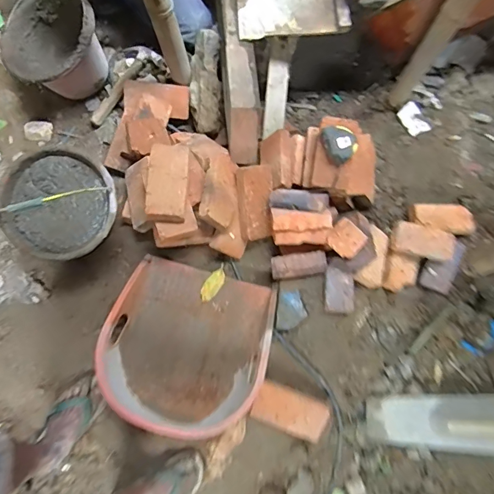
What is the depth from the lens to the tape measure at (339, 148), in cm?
106.5
